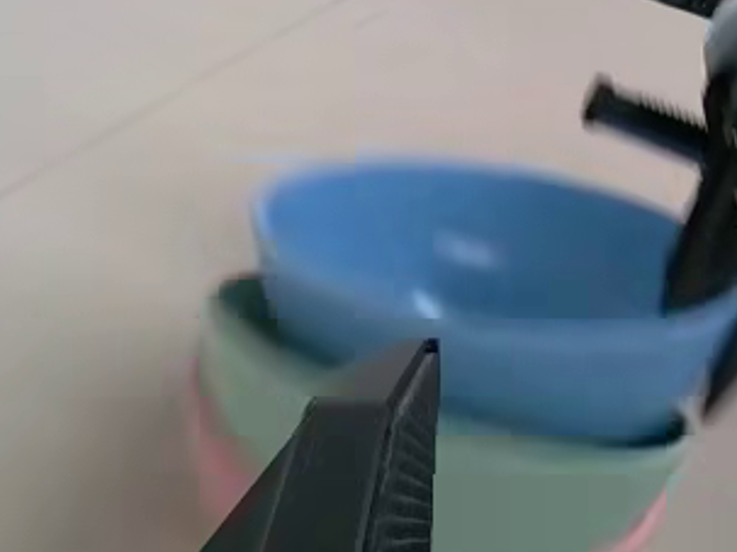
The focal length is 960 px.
Report the depth value at the point at (8, 234). Report lengths in centimeters. 39 centimetres
Estimate the distance between the camera and the point at (159, 120). Report lengths in centimeters. 48 centimetres
how far between the point at (159, 120) and the point at (638, 103)
Report lengths in centimeters. 26 centimetres
Tell me which of the point at (385, 375) and the point at (271, 370) sits nearer to the lens. The point at (385, 375)
